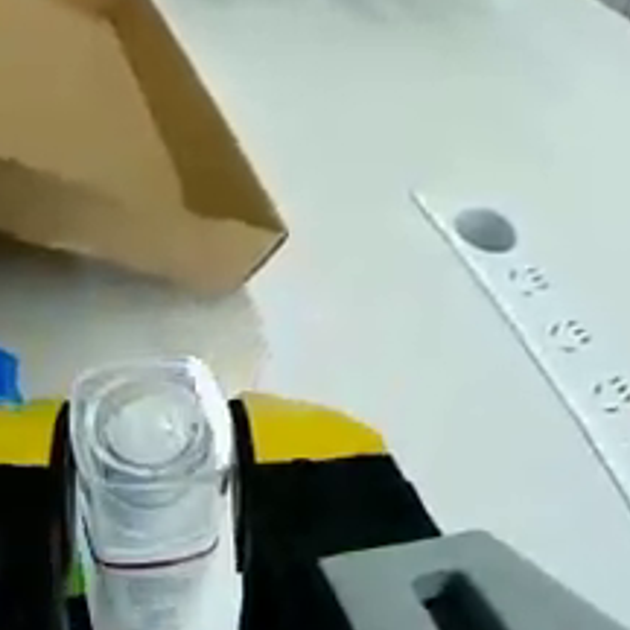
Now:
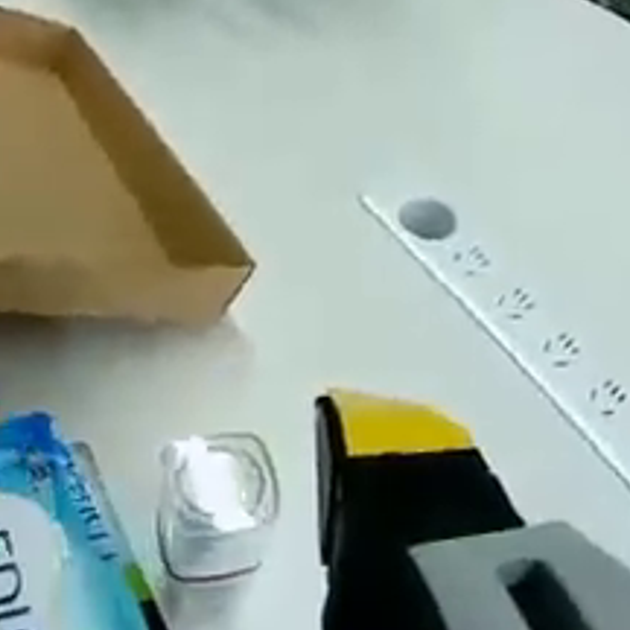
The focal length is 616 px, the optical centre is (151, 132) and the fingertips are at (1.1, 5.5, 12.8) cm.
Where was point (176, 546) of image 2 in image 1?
[100, 517]
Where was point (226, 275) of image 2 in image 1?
[250, 237]
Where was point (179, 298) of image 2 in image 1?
[193, 255]
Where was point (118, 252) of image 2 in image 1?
[138, 200]
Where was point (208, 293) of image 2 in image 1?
[228, 256]
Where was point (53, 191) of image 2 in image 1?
[80, 125]
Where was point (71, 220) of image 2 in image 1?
[90, 153]
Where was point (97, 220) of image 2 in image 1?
[121, 161]
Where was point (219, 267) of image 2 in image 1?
[241, 224]
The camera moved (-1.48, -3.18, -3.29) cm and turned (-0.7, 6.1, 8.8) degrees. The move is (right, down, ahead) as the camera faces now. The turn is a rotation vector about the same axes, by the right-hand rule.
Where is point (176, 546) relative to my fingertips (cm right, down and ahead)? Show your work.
In image 1: (100, 517)
Lens distortion: noticeable, but triangulation still works here
Corrected for the turn = (100, 517) rotated by (0.7, -6.1, -8.8) degrees = (94, 518)
Shift in x = 94 - 176 = -82 px
Pixels from centre = 94 - 151 = -57 px
Depth = (focal length × move right - pixels from centre × move ahead) / shift = (616 × (-1.48) - (-57) × (-3.29)) / (-82) = (-911.68 - 187.53) / (-82) = -1099.21 / (-82) = 13.4 cm
Right of the camera ≈ 0.6 cm
Down from the camera ≈ 10.8 cm
From the fingertips = (right, down, depth) - fingertips = (0.6, 10.8, 13.4) - (1.1, 5.5, 12.8) = (-0.5, 5.3, 0.6) cm
Would the fingertips close on that exact spot? no
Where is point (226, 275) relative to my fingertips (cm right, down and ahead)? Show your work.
In image 1: (250, 237)
Lens distortion: small
Corrected for the turn = (250, 237) rotated by (0.7, -6.1, -8.8) degrees = (198, 217)
Shift in y = 217 - 275 = -58 px
Pixels from centre = 217 - 132 = 85 px
Depth = (focal length × move down - pixels from centre × move ahead) / shift = (616 × (-3.18) - 85 × (-3.29)) / (-58) = (-1958.88 - (-279.65)) / (-58) = -1679.23 / (-58) = 29.0 cm
Right of the camera ≈ 3.6 cm
Down from the camera ≈ 6.9 cm
From the fingertips = (right, down, depth) - fingertips = (3.6, 6.9, 29.0) - (1.1, 5.5, 12.8) = (2.5, 1.4, 16.2) cm
Would the fingertips close on that exact spot? no
